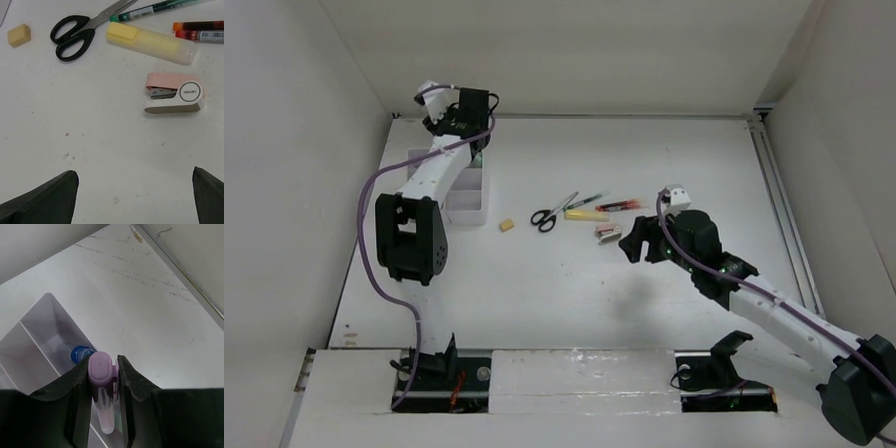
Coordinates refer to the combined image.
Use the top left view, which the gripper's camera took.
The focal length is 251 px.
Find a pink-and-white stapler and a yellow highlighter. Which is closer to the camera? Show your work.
Pink-and-white stapler: pixel (174, 96), depth ≈ 25.8 cm
Yellow highlighter: pixel (149, 43), depth ≈ 28.8 cm
Depths: 25.8 < 28.8
Closer: pink-and-white stapler
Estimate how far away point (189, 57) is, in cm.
27.5
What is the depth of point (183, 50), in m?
0.274
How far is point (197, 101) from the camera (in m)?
0.243
